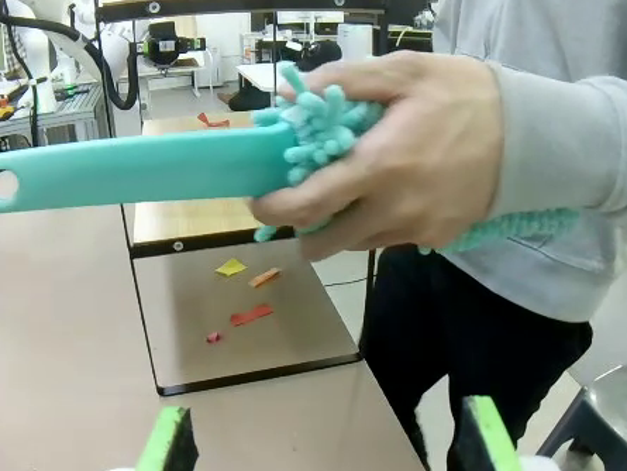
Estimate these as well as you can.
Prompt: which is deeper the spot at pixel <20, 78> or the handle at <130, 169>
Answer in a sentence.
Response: That's the spot at pixel <20, 78>.

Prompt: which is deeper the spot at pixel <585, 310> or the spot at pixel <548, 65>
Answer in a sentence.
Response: That's the spot at pixel <585, 310>.

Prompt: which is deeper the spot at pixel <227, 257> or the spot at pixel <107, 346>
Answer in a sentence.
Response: That's the spot at pixel <227, 257>.

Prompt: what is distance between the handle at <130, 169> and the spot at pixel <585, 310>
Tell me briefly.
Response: About 495 millimeters.

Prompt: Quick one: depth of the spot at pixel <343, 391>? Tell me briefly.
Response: 461 millimeters.

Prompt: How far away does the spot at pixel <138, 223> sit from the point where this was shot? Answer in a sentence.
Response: The spot at pixel <138, 223> sits about 411 millimeters away.

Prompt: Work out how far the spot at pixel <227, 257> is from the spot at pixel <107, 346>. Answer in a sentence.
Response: I'd say 224 millimeters.

